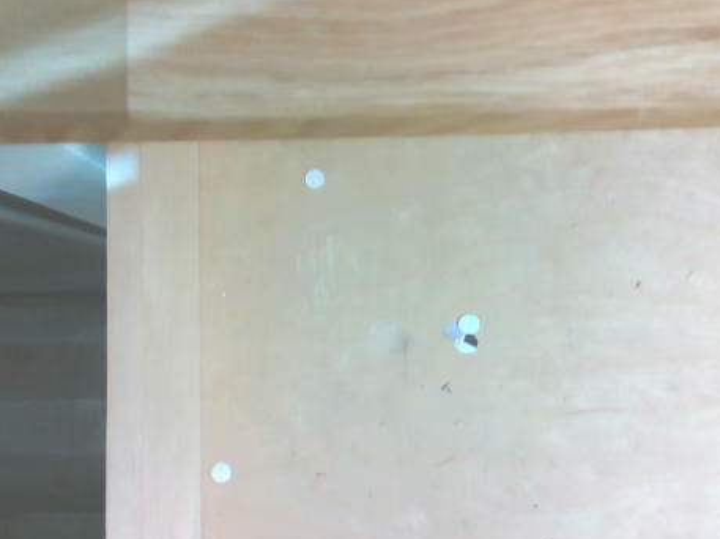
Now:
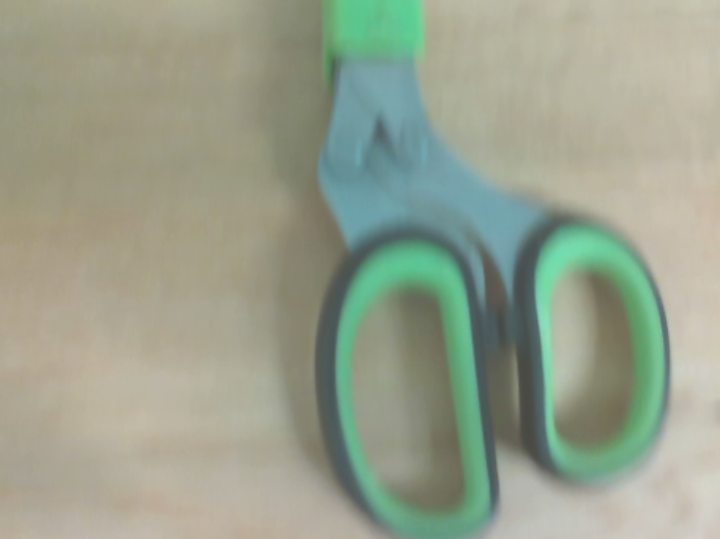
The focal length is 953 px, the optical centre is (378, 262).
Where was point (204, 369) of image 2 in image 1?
out of view
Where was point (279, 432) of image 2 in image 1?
out of view
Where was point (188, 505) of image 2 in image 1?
out of view
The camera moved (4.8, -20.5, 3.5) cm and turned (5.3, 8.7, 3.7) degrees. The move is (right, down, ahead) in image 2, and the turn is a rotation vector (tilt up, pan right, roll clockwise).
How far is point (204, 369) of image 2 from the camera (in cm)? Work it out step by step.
Same point in image 1: out of view, so can't triangulate
Estimated depth ≈ 20.4 cm
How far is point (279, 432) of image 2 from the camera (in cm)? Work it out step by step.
Same point in image 1: out of view, so can't triangulate
Estimated depth ≈ 20.4 cm
